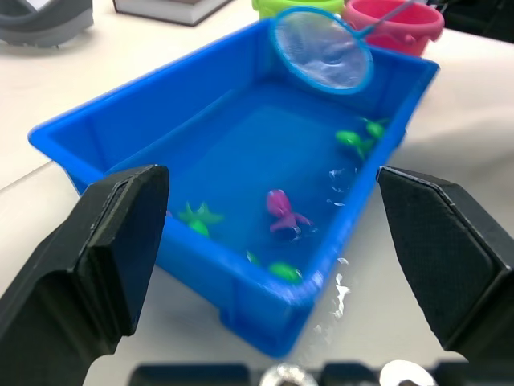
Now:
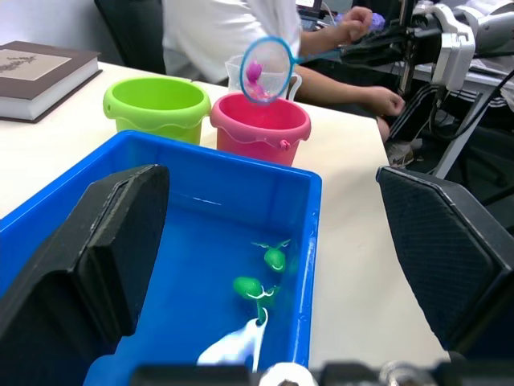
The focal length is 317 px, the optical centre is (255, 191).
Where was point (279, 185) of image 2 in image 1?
[395, 72]
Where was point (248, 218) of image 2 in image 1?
[360, 103]
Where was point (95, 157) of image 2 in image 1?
[244, 33]
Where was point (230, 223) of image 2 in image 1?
[343, 108]
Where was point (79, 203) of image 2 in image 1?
on the gripper
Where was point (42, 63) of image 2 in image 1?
out of view
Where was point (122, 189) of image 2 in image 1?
on the gripper
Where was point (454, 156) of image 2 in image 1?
out of view
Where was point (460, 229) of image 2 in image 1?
on the gripper
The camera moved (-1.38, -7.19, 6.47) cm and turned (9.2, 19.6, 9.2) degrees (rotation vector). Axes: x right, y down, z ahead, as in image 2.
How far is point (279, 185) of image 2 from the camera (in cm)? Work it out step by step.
In image 1: (395, 72)
Lens distortion: small
Corrected for the turn = (395, 72) rotated by (-9.2, -19.6, -9.2) degrees = (261, 124)
Shift in y = 124 - 185 = -61 px
Pixels from centre = 124 - 191 = -67 px
Depth = (focal length * move down - pixels from centre * move ahead) / shift = (317 * (-7.19) - (-67) * 6.47) / (-61) = (-2279.23 - (-433.49)) / (-61) = -1845.74 / (-61) = 30.3 cm
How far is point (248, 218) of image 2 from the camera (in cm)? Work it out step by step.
In image 1: (360, 103)
Lens distortion: small
Corrected for the turn = (360, 103) rotated by (-9.2, -19.6, -9.2) degrees = (237, 153)
Shift in y = 153 - 218 = -65 px
Pixels from centre = 153 - 191 = -38 px
Depth = (focal length * move down - pixels from centre * move ahead) / shift = (317 * (-7.19) - (-38) * 6.47) / (-65) = (-2279.23 - (-245.86)) / (-65) = -2033.37 / (-65) = 31.3 cm
